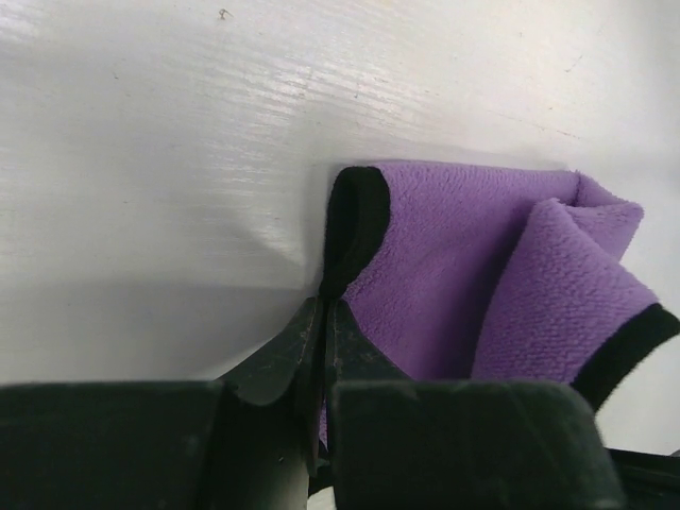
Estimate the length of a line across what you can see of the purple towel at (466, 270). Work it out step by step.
Physical size ≈ 10.1 cm
Edges: (325, 247), (656, 301)
Apparent size = √((656 − 325)² + (301 − 247)²) = 335 px
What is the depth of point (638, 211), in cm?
18.4
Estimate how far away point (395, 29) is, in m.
0.128
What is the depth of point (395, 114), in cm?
13.8
